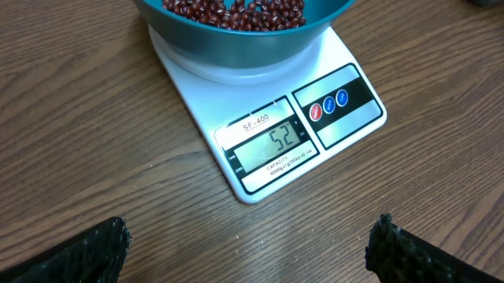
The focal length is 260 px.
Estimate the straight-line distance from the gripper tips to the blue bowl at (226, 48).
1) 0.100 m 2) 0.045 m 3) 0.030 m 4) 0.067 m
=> 1
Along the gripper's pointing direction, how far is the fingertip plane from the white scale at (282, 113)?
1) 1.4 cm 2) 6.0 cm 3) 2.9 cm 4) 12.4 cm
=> 4
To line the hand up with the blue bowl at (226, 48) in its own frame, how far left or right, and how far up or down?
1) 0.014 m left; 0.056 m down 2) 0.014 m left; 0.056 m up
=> 2
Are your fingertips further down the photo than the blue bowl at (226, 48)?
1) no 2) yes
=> 2
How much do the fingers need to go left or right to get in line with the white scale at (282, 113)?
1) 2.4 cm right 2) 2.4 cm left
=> 1
